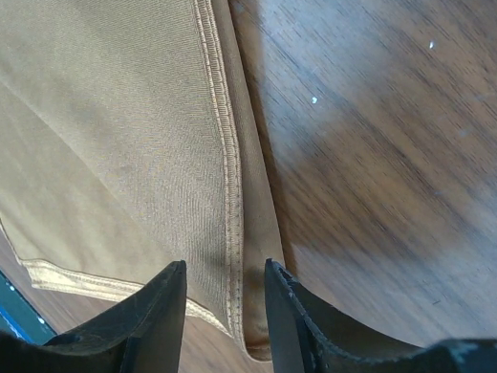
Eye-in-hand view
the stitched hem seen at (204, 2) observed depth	13.0 cm.
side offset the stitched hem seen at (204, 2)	Left: 0.7 cm.
